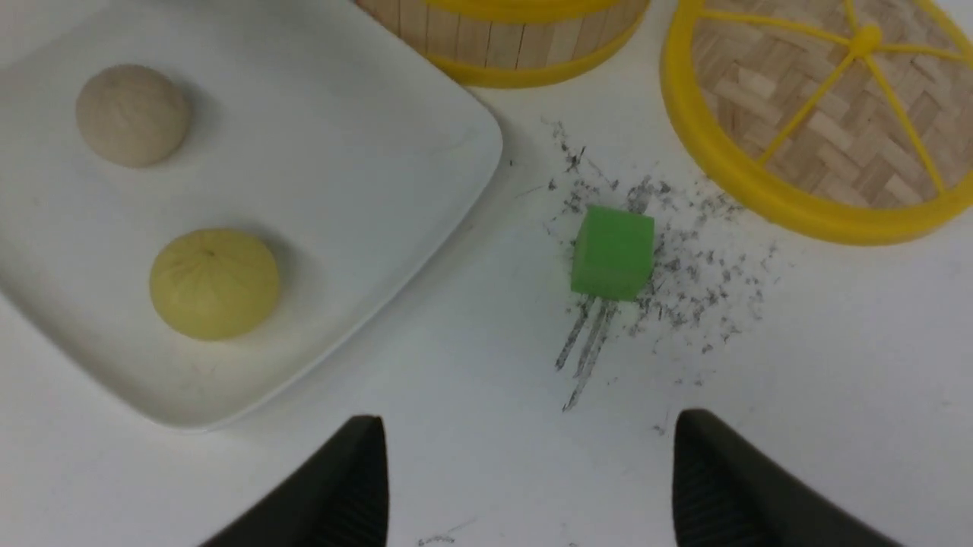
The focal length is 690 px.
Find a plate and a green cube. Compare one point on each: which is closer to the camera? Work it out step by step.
Plate: at (336, 160), depth ≈ 38.8 cm
Green cube: at (613, 245), depth ≈ 35.2 cm
Compare the depths: 35.2 < 38.8
Closer: green cube
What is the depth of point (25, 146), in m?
0.371
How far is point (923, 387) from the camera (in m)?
0.376
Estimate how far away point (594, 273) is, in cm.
35.5
